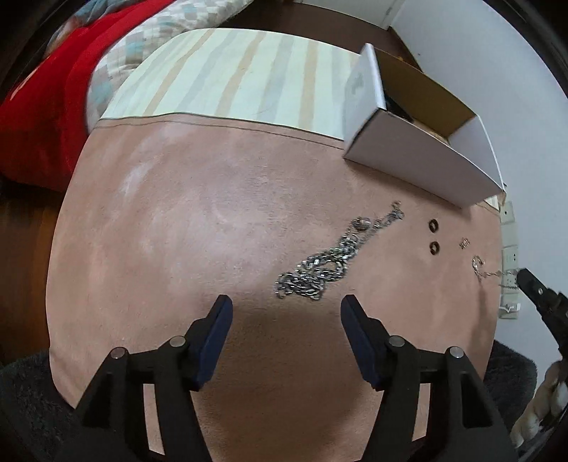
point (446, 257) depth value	19.0 cm
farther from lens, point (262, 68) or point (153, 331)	point (262, 68)
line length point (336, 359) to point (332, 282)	6.3 cm
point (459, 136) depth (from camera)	20.3 cm
